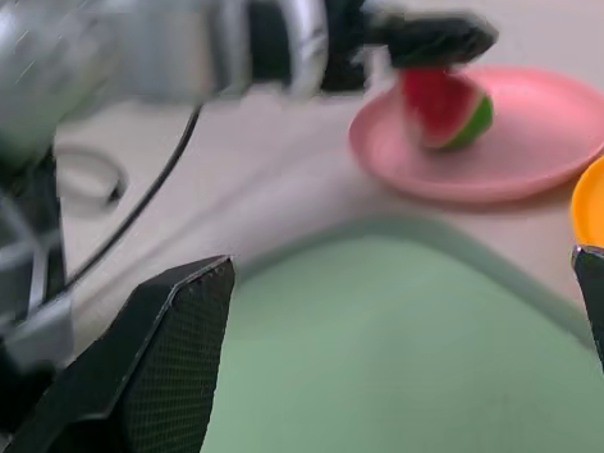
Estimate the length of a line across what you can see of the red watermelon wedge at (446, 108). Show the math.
Real size: about 6.5 cm
Edges: (405, 108), (493, 108)
Size in the image = 493 - 405 = 88 px
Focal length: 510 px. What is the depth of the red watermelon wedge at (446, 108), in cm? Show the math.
Depth = focal length * real size / size in the image = 510 * 6.5 / 88 = 37.7 cm
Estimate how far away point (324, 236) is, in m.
0.336
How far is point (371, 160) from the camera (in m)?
0.384
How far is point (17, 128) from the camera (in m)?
0.227
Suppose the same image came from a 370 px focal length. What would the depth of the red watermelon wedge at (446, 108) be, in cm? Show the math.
Depth = focal length * real size / size in the image = 370 * 6.5 / 88 = 27.3 cm
